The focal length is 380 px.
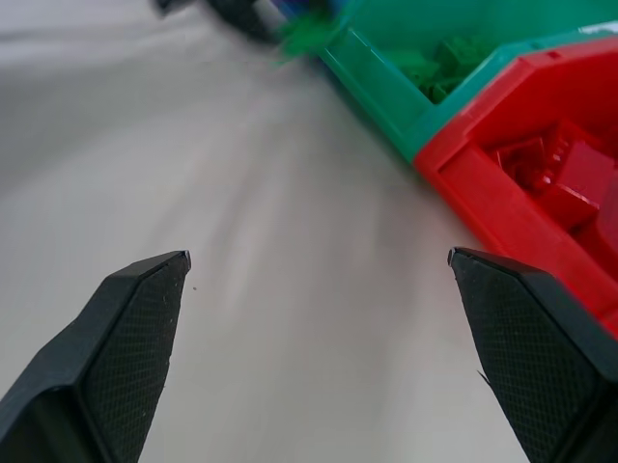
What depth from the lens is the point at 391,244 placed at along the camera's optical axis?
0.22 meters

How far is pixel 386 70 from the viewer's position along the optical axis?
0.24 metres

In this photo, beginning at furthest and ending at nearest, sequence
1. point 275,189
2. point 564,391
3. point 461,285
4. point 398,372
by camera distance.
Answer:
point 275,189 > point 398,372 > point 461,285 > point 564,391

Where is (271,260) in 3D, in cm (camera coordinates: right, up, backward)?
(-1.7, -1.6, -20.9)

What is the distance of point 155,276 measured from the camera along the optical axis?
0.08 meters

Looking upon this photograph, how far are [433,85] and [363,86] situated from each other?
0.186 ft

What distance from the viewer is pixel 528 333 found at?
0.07m

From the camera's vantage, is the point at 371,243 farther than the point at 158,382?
Yes

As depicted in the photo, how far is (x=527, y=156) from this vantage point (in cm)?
20.7

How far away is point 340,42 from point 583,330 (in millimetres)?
248

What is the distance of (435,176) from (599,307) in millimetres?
98

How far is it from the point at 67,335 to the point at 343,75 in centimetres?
24.6

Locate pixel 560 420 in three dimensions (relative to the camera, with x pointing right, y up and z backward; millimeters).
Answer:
(42, -31, -62)

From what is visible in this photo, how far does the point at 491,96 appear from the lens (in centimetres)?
19.1

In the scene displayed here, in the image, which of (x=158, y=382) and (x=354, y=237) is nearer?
(x=158, y=382)

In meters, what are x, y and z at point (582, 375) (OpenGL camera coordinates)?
(0.043, -0.022, -0.057)

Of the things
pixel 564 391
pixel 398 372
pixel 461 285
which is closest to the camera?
pixel 564 391

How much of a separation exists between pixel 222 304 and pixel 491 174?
0.15m

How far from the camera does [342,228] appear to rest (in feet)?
0.73

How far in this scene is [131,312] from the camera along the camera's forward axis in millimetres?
68

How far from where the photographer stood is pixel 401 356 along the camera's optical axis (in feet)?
0.58

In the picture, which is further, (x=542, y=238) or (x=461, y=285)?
(x=542, y=238)
